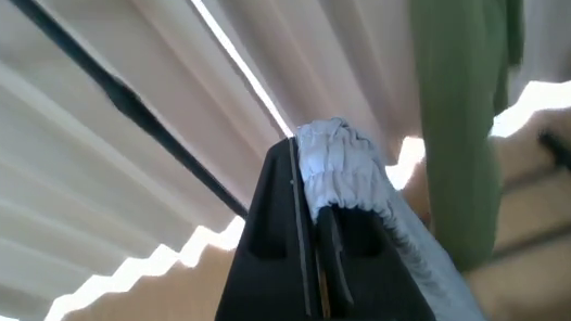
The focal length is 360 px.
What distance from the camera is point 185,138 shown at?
2.795ft

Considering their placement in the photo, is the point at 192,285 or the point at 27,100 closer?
the point at 27,100

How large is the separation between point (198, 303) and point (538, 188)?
1.060m

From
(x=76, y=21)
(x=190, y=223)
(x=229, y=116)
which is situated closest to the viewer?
(x=76, y=21)

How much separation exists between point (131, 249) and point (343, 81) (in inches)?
34.30

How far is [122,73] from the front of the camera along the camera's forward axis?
703mm

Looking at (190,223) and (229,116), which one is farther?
(190,223)

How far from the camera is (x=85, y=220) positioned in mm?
1010

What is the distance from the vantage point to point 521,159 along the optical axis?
0.984 metres

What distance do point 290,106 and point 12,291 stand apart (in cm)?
122.5

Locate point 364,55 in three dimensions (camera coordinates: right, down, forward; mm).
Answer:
(173, -231, 785)

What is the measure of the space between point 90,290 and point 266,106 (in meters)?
1.056

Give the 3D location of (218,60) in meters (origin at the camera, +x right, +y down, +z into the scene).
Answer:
(-0.137, -0.206, 0.723)

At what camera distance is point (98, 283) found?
1287mm

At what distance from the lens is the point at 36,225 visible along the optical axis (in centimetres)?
99.6

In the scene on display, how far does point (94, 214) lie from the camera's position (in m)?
0.997

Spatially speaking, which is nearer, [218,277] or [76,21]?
[76,21]

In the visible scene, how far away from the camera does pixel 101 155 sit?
845 millimetres

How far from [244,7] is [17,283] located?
125.4 centimetres

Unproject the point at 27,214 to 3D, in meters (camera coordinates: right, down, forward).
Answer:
(-0.720, 0.150, 0.956)

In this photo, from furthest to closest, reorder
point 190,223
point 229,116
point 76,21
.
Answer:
point 190,223, point 229,116, point 76,21

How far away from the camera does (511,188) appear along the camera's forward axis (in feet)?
3.152

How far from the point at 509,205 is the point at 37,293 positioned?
1598mm
